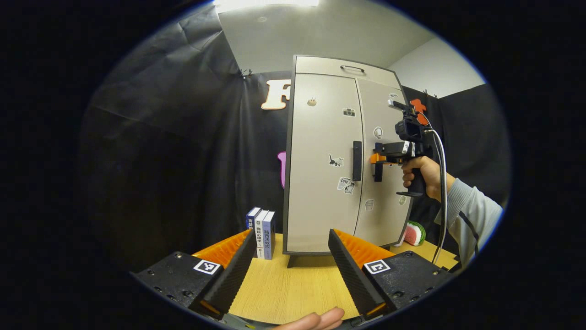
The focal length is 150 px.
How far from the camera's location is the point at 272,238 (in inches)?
24.35

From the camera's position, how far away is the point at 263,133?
37.29 inches

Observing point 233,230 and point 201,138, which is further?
point 233,230

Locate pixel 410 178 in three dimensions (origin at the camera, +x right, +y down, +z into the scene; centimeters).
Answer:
(31.0, 3.5, 29.1)

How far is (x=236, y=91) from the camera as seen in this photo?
840 mm

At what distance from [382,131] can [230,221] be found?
3.261 ft

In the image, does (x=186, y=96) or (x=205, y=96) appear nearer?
(x=186, y=96)

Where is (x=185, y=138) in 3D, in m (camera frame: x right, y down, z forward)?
(-0.393, -0.119, 0.425)

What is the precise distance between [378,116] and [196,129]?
725 mm

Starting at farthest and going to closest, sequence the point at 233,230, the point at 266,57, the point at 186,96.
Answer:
the point at 266,57
the point at 233,230
the point at 186,96

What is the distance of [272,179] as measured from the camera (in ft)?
3.13

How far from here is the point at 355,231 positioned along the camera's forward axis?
0.47m

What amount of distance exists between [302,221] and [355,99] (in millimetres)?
551

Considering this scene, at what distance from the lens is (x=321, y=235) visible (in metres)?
0.48

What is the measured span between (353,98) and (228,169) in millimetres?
795

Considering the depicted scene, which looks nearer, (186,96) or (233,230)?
(186,96)

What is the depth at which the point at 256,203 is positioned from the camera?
37.73 inches

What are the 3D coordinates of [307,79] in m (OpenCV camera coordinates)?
(0.062, -0.388, 0.480)

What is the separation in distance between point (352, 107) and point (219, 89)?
2.125 ft

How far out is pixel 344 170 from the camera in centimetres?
47.1

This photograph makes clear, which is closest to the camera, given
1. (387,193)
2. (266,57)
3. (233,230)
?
(387,193)

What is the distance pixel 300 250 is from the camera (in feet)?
1.62

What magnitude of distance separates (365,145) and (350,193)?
7.79 inches
